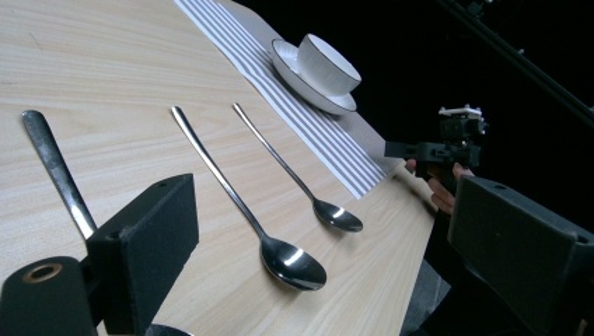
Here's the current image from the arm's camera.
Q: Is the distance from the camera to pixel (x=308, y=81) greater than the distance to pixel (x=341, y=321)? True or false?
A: true
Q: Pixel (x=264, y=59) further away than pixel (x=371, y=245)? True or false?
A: true
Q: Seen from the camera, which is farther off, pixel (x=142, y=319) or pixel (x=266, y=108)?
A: pixel (x=266, y=108)
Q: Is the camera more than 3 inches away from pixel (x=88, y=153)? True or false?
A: true
